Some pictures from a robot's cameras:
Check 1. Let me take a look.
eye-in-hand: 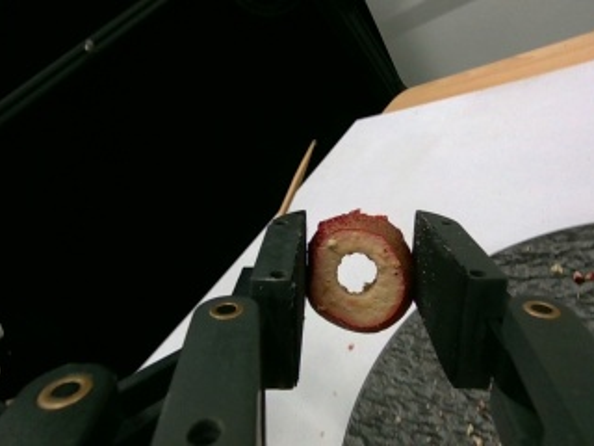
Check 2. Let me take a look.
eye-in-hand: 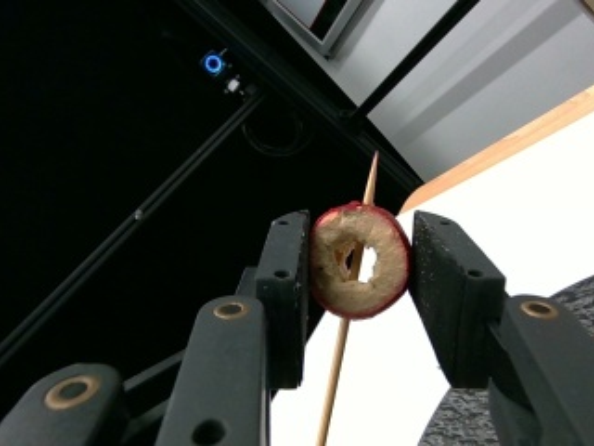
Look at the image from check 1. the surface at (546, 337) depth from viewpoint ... 5.9 centimeters
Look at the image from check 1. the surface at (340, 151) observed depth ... 55.3 centimeters
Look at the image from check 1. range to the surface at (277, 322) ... 7.5 centimeters
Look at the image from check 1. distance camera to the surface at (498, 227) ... 25.2 centimeters
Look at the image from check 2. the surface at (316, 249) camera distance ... 10.8 centimeters
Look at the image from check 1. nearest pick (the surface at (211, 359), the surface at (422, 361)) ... the surface at (211, 359)
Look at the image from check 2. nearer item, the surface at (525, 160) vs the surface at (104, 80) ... the surface at (525, 160)
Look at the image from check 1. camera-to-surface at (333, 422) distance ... 23.0 centimeters
